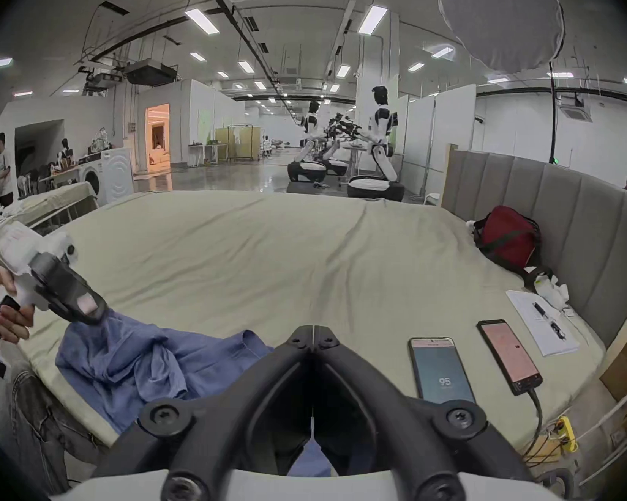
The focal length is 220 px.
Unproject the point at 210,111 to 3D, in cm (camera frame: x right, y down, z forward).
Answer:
(-368.3, -484.7, 598.8)

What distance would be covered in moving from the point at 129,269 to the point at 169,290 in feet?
0.552

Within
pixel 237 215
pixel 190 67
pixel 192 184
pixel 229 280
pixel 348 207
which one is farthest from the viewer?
pixel 190 67

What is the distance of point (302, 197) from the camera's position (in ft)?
3.443

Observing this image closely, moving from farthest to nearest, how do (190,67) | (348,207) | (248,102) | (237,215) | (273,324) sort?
(248,102) > (190,67) > (348,207) > (237,215) > (273,324)

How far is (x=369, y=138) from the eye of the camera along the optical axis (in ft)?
7.121

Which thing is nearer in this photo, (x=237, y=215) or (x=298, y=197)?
(x=237, y=215)

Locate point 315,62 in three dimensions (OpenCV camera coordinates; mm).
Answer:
(40, -6799, 5802)

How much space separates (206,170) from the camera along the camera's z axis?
17.475ft

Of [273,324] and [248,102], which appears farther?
[248,102]

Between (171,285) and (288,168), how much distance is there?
12.201 ft

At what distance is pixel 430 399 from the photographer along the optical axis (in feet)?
0.653

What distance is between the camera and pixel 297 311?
0.346 meters

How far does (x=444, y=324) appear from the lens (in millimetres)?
321

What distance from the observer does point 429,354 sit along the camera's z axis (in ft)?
0.865

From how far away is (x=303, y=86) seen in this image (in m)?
6.447

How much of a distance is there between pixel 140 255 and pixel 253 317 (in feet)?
1.286

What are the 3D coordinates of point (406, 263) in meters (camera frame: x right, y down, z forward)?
(0.232, 0.033, 0.505)

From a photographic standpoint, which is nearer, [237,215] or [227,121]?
[237,215]

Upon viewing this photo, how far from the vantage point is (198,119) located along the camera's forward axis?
5.540m

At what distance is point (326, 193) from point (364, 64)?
173.66 inches

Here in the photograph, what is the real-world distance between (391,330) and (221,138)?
816.2cm

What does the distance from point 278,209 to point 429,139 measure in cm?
314.9
